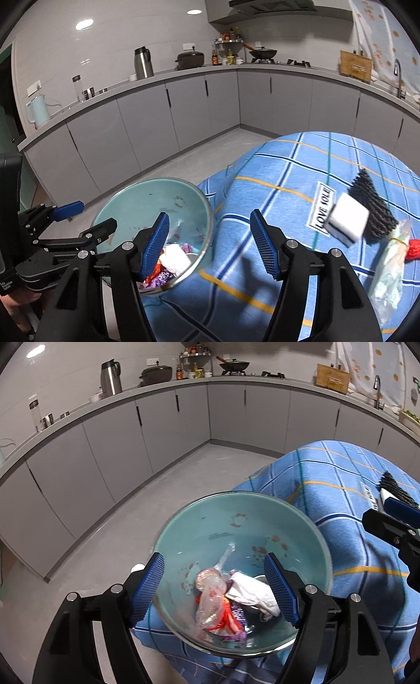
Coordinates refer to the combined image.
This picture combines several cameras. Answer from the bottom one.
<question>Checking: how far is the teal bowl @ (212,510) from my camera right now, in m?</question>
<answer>0.271 m.</answer>
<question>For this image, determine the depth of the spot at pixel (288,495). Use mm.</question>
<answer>293 mm.</answer>
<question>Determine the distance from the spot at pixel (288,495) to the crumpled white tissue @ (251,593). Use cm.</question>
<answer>18.8 cm.</answer>
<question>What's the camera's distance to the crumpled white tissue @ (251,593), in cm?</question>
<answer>25.5 cm.</answer>
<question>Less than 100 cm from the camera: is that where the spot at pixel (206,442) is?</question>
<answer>No.</answer>
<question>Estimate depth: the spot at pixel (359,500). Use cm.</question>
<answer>19.9 cm.</answer>
